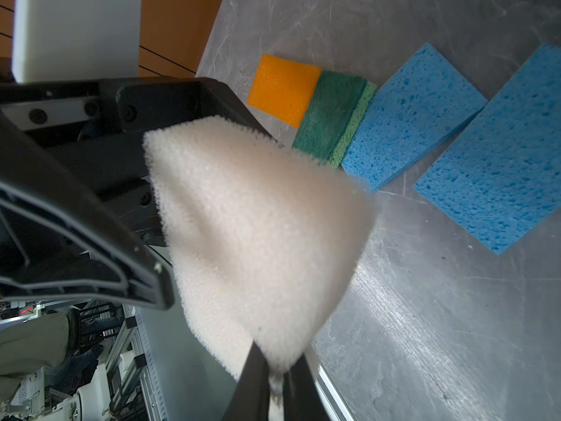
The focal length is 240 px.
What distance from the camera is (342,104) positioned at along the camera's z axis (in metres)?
0.24

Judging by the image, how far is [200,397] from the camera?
45.6 cm

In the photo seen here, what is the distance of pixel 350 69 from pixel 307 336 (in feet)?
0.93

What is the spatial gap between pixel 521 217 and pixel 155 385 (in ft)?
2.45

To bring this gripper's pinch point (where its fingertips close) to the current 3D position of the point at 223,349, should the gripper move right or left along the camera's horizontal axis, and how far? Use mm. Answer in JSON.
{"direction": "left", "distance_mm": 23}

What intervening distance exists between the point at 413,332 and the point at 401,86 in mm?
217

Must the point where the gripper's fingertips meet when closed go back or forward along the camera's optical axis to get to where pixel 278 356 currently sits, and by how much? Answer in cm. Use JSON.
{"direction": "back", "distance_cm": 2.4}

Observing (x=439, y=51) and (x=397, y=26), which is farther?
(x=397, y=26)

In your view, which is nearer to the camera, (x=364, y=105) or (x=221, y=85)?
(x=221, y=85)

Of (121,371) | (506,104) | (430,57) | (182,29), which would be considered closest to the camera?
(506,104)

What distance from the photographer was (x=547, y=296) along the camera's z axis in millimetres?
174

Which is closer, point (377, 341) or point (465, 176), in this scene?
point (465, 176)

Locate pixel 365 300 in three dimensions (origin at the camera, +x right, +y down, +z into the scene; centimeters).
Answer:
(9.0, 9.0, 25.7)

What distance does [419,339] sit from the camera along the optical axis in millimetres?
225

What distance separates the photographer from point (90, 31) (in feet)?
0.33

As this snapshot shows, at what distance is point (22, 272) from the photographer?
3.31 inches

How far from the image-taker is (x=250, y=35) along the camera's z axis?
38.3 cm

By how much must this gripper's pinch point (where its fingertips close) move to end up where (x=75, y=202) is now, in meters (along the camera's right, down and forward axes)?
(-0.053, -0.050, -0.032)

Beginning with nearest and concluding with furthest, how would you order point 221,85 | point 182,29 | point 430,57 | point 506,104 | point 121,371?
point 221,85, point 506,104, point 430,57, point 182,29, point 121,371

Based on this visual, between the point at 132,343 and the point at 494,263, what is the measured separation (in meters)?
0.85

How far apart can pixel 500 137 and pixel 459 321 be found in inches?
5.57

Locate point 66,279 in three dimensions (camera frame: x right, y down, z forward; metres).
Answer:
(-0.074, 0.022, 0.080)

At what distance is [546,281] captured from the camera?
0.17 m

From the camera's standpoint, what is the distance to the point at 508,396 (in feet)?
0.61

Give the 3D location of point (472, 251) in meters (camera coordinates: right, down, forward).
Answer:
(0.159, 0.031, 0.200)

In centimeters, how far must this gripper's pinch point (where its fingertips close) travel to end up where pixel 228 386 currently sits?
39.2

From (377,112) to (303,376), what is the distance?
233mm
